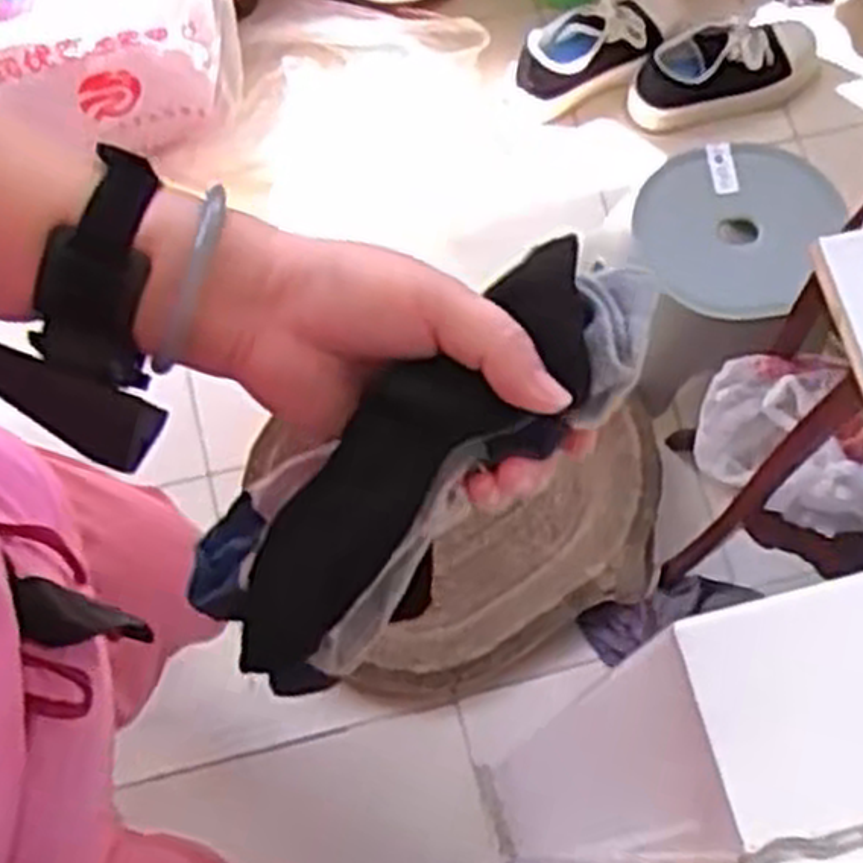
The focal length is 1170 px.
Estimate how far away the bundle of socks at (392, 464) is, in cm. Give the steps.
Edge pixels: (240, 634), (653, 288)
Real span parallel to the image plane ~ 19.8 cm
Apparent span = sqrt((653 - 240)**2 + (634 - 288)**2) = 539 px
Distance from the camera = focal length * real span / apparent span = 1170 * 19.8 / 539 = 43.0 cm
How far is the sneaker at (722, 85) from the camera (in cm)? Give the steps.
Edge pixels: (627, 94), (816, 48)
Real span parallel to the image plane ~ 25.7 cm
Apparent span = sqrt((816 - 627)**2 + (94 - 48)**2) = 195 px
Distance from the camera = focal length * real span / apparent span = 1170 * 25.7 / 195 = 154.2 cm
